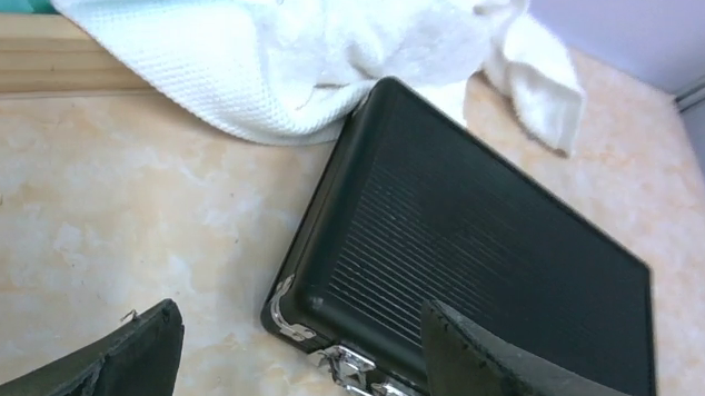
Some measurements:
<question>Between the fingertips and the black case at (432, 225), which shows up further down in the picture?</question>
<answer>the fingertips</answer>
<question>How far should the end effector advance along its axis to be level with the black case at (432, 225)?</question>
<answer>0.137 m</answer>
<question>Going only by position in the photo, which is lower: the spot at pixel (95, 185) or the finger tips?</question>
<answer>the finger tips</answer>
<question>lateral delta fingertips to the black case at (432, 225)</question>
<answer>right by 0.087 m</answer>
